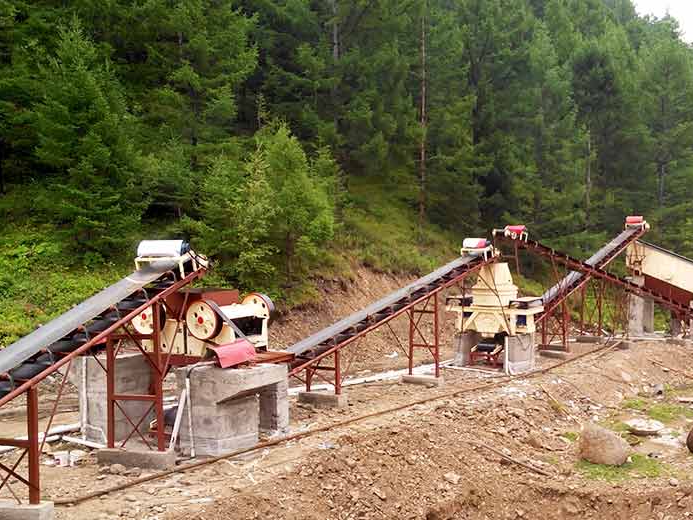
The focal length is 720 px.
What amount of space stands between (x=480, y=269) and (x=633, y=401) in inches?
275

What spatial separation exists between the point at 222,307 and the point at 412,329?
7958 millimetres

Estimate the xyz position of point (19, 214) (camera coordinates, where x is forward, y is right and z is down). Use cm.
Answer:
(3083, -1397, -194)

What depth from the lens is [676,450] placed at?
62.7 ft

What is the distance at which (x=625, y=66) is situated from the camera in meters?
49.5

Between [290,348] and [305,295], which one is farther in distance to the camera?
[305,295]

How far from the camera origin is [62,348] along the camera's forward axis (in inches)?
506

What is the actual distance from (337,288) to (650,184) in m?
25.6

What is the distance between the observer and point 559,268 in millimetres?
44964

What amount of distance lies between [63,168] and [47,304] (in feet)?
21.9

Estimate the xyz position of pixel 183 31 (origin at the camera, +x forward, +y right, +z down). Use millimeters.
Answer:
(31922, -7232, -10141)

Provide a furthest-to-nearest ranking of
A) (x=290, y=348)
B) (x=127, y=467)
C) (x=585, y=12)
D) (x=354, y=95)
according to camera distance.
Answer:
(x=585, y=12) → (x=354, y=95) → (x=290, y=348) → (x=127, y=467)

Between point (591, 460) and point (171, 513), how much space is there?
1095cm

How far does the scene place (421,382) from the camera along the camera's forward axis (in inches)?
932

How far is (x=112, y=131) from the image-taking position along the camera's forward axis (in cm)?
2737

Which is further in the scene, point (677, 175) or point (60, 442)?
point (677, 175)

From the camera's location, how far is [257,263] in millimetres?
27819

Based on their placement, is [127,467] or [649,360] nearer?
[127,467]

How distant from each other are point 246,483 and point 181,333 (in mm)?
4720

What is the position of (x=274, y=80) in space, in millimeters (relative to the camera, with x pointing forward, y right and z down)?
(38404, -3850, -9602)

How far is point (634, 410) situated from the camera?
77.0 feet

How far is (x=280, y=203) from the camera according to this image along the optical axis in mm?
28338

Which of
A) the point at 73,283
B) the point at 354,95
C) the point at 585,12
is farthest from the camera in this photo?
the point at 585,12
